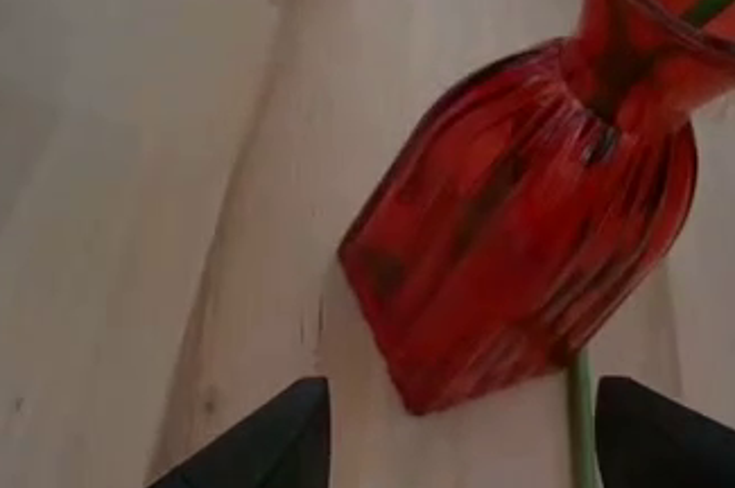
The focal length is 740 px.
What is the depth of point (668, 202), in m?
0.134
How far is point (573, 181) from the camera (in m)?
0.129
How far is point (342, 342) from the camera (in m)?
0.185
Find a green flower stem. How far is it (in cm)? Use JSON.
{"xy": [580, 371], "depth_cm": 20.0}
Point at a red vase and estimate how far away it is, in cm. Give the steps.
Position in the image: (519, 222)
Edge pixels: (465, 79), (663, 254)
Apparent size = √((663 − 465)² + (254 − 79)²) = 264 px
Actual size ≈ 5.2 cm
Distance = focal length × actual size ÷ apparent size = 740 × 5.2 ÷ 264 = 14.6 cm
